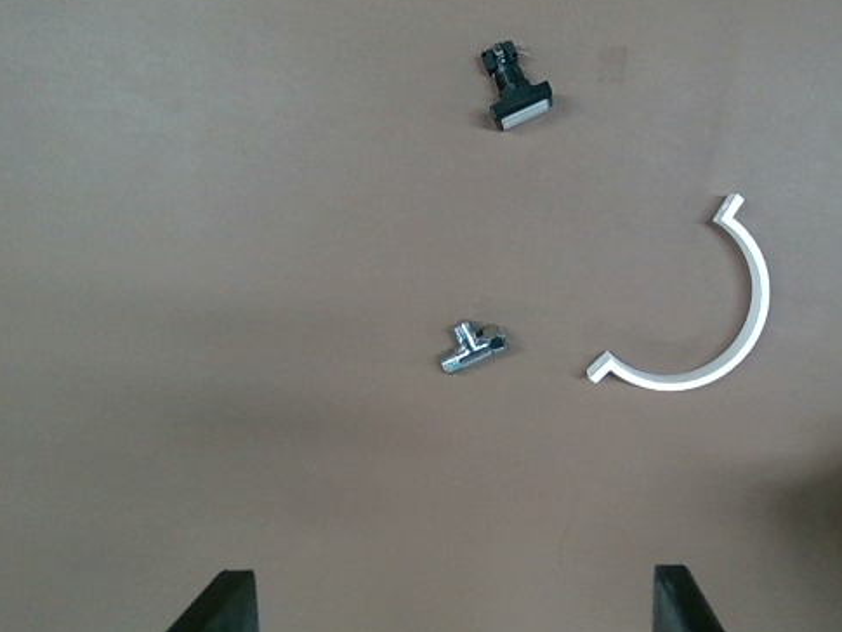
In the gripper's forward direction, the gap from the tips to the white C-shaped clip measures 411 mm.
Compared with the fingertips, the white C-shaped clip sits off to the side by 99 mm right.
